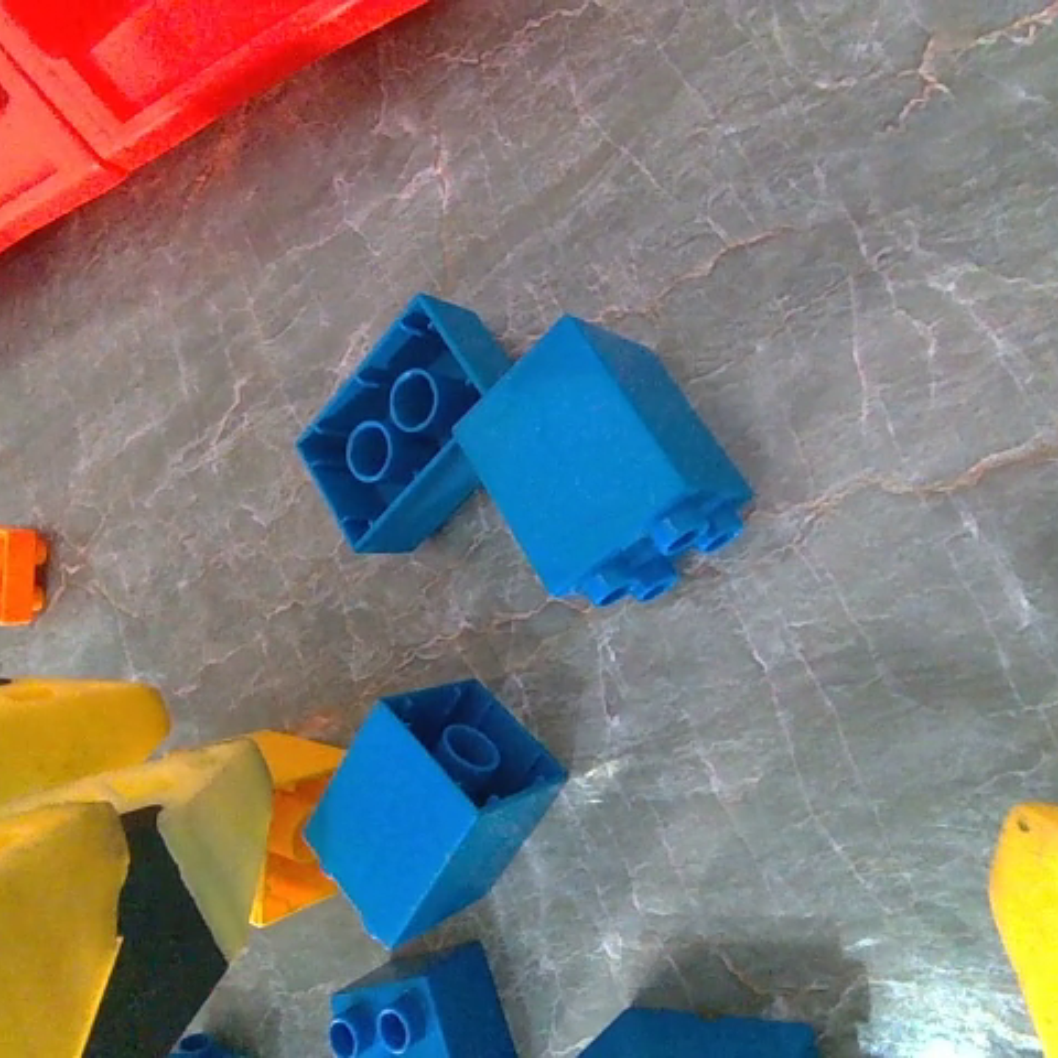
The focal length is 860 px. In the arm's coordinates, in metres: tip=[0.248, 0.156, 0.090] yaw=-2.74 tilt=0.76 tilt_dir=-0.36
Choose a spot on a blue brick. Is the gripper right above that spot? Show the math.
Blue brick: pixel (609, 479)
Spot straight below the gripper: (798, 731)
Gap right in the image ≈ -0.020 m
Gap up in the image ≈ 0.044 m
Image right, in the arm's axes = (cos(yaw), sin(yaw)) = (cos(-2.74), sin(-2.74)) = (-0.920, -0.391)
Image up, in the arm's axes = (-sin(yaw), cos(yaw)) = (0.391, -0.920)
Move = gap right × image right + gap up × image up = -0.020 × (-0.920, -0.391) + 0.044 × (0.391, -0.920) = (0.036, -0.033) m
Target = tip + move = (0.248, 0.156) + (0.036, -0.033) = (0.284, 0.123) m
Length of the move = √(0.036² + (-0.033)²) = 0.049 m
Lined up (within 0.02 m)? 0.049 ≥ 0.02, so no
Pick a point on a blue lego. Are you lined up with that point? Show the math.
Blue lego: pixel (444, 783)
Spot straight below the gripper: (798, 731)
Gap right in the image ≈ -0.057 m
Gap up in the image ≈ -0.011 m
Image right, in the arm's axes = (cos(yaw), sin(yaw)) = (cos(-2.74), sin(-2.74)) = (-0.920, -0.391)
Image up, in the arm's axes = (-sin(yaw), cos(yaw)) = (0.391, -0.920)
Move = gap right × image right + gap up × image up = -0.057 × (-0.920, -0.391) + (-0.011) × (0.391, -0.920) = (0.048, 0.032) m
Target = tip + move = (0.248, 0.156) + (0.048, 0.032) = (0.296, 0.188) m
Length of the move = √(0.048² + 0.032²) = 0.058 m
Lined up (within 0.02 m)? 0.058 ≥ 0.02, so no
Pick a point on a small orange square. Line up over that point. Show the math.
Small orange square: pixel (3, 556)
Spot straight below the gripper: (798, 731)
Gap right in the image ≈ -0.268 m
Gap up in the image ≈ 0.032 m
Image right, in the arm's axes = (cos(yaw), sin(yaw)) = (cos(-2.74), sin(-2.74)) = (-0.920, -0.391)
Image up, in the arm's axes = (-sin(yaw), cos(yaw)) = (0.391, -0.920)
Move = gap right × image right + gap up × image up = -0.268 × (-0.920, -0.391) + 0.032 × (0.391, -0.920) = (0.259, 0.075) m
Target = tip + move = (0.248, 0.156) + (0.259, 0.075) = (0.507, 0.231) m
Length of the move = √(0.259² + 0.075²) = 0.270 m
Already lined up (within 0.02 m)? 0.270 ≥ 0.02, so no
